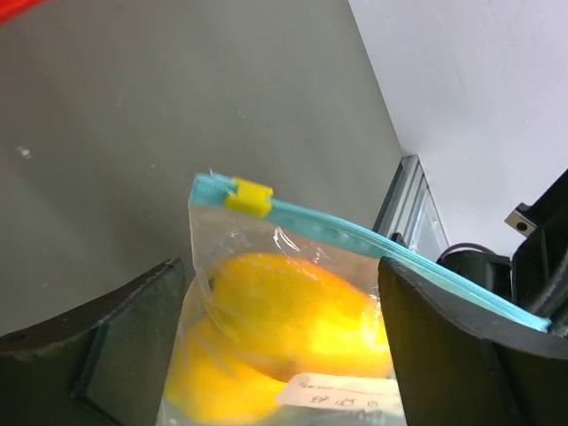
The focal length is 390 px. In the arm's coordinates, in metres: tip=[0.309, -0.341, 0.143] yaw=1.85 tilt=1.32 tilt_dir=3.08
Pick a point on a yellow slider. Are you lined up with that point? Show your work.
Yellow slider: pixel (249, 196)
Where the gripper would land if lowered straight down: (255, 270)
Error right in the image: about -0.014 m
Error up in the image: about 0.026 m
Image right, in the arm's axes = (cos(yaw), sin(yaw)) = (cos(1.85), sin(1.85)) = (-0.276, 0.961)
Image up, in the arm's axes = (-sin(yaw), cos(yaw)) = (-0.961, -0.276)
Move = error right * image right + error up * image up = -0.014 * (-0.276, 0.961) + 0.026 * (-0.961, -0.276) = (-0.021, -0.021) m
Target = tip + move = (0.309, -0.341) + (-0.021, -0.021) = (0.288, -0.362) m
Length of the move = sqrt((-0.021)^2 + (-0.021)^2) = 0.030 m
Lined up (within 0.02 m)? 0.030 >= 0.02, so no
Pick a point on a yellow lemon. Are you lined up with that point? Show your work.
Yellow lemon: pixel (214, 385)
Where the gripper would land if lowered straight down: (255, 270)
Error right in the image: about 0.008 m, after correcting for the viewing angle (in raw pixels, the point is left of the landing spot)
Error up in the image: about -0.047 m
Image right, in the arm's axes = (cos(yaw), sin(yaw)) = (cos(1.85), sin(1.85)) = (-0.276, 0.961)
Image up, in the arm's axes = (-sin(yaw), cos(yaw)) = (-0.961, -0.276)
Move = error right * image right + error up * image up = 0.008 * (-0.276, 0.961) + (-0.047) * (-0.961, -0.276) = (0.043, 0.021) m
Target = tip + move = (0.309, -0.341) + (0.043, 0.021) = (0.352, -0.320) m
Length of the move = sqrt(0.043^2 + 0.021^2) = 0.048 m
Lined up (within 0.02 m)? 0.048 >= 0.02, so no
